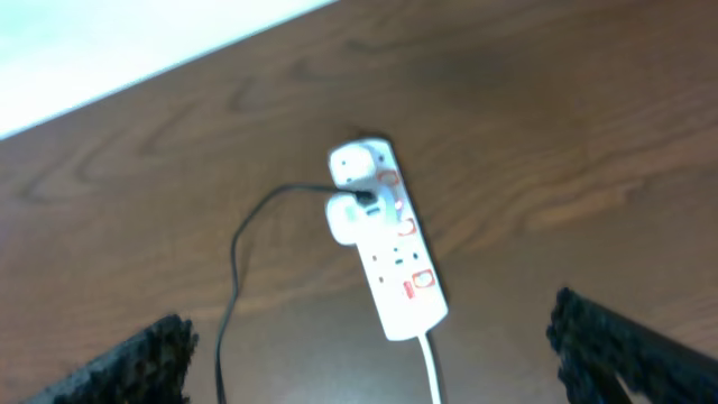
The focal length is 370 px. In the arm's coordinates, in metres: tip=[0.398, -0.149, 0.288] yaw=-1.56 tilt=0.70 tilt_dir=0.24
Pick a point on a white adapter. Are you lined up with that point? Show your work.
White adapter: at (375, 225)
Where the gripper would land if it went straight down: (408, 303)
Error right in the image ≈ -0.027 m
Error up in the image ≈ 0.072 m
Image right, in the arm's axes = (cos(yaw), sin(yaw)) = (cos(-1.56), sin(-1.56)) = (0.011, -1.000)
Image up, in the arm's axes = (-sin(yaw), cos(yaw)) = (1.000, 0.011)
Move = error right * image right + error up * image up = -0.027 * (0.011, -1.000) + 0.072 * (1.000, 0.011) = (0.072, 0.028) m
New position = tip + move = (0.398, -0.149) + (0.072, 0.028) = (0.470, -0.121) m
Length of the move = sqrt(0.072^2 + 0.028^2) = 0.077 m
Lined up (within 0.02 m)? 0.077 >= 0.02, so no
